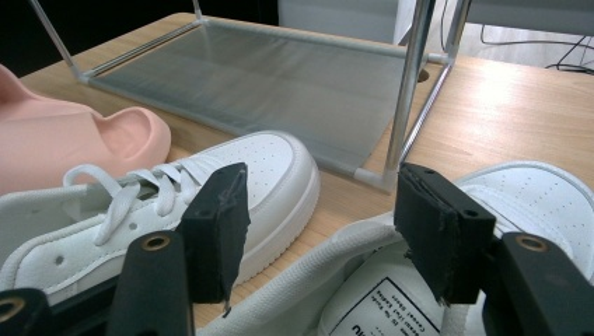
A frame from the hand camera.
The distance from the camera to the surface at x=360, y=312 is 13.9 cm.
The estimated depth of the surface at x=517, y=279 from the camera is 5.7 cm.
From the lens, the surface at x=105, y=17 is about 113.5 cm away.
